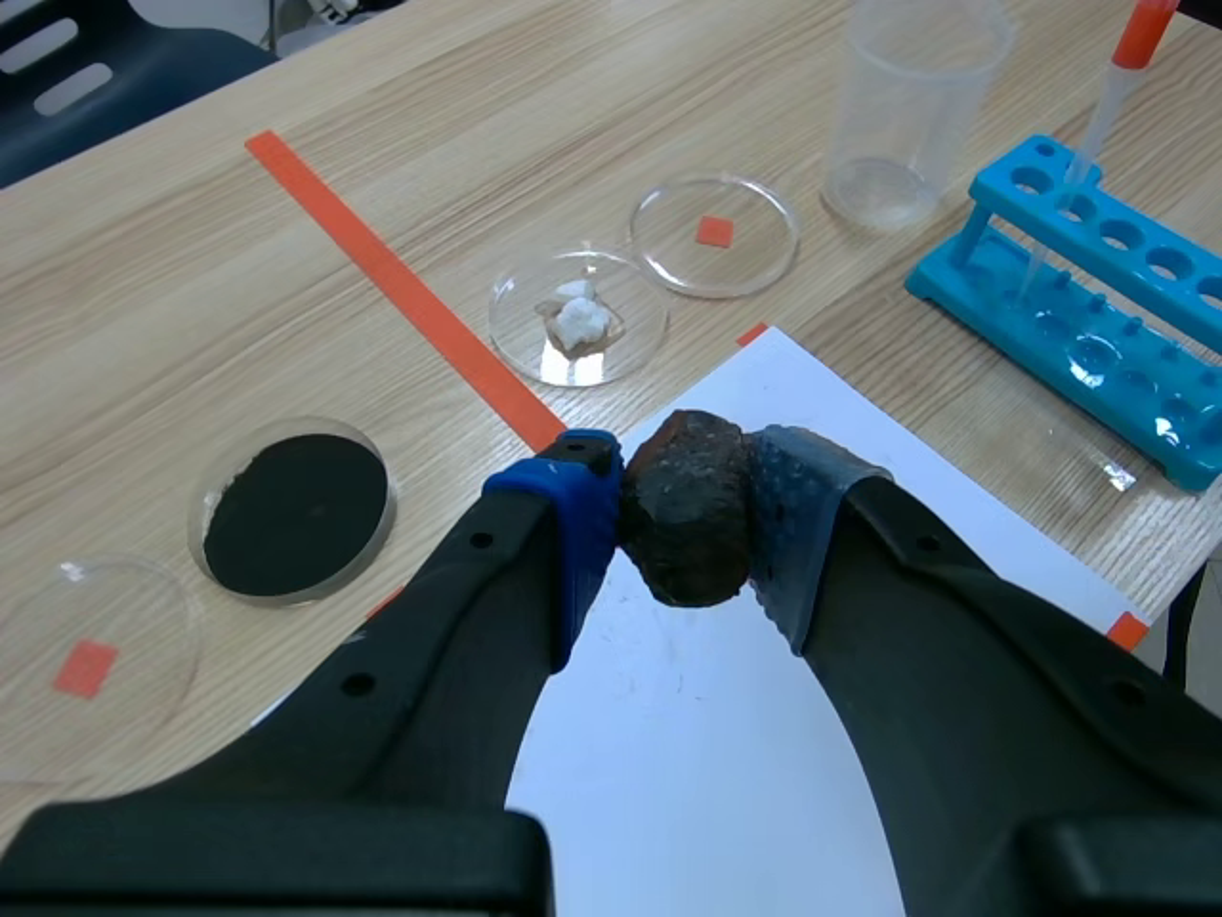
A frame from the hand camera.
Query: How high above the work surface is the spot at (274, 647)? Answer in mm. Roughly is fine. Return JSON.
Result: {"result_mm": 0}
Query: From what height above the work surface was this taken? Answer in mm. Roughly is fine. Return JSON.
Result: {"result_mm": 299}
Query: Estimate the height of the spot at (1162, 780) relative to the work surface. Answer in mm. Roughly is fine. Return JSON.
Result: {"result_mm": 235}
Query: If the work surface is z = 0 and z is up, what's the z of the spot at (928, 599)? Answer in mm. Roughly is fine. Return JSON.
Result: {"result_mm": 216}
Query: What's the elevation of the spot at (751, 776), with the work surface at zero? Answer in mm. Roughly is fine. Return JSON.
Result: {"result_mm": 0}
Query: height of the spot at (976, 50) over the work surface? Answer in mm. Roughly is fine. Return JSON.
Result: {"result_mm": 78}
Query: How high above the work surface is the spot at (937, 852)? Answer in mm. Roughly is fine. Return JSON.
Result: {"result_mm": 202}
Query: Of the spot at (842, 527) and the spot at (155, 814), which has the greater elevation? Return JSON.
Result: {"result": "spot at (155, 814)"}
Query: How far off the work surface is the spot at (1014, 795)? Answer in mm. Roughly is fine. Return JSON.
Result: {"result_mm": 219}
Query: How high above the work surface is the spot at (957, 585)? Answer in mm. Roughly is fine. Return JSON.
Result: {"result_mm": 219}
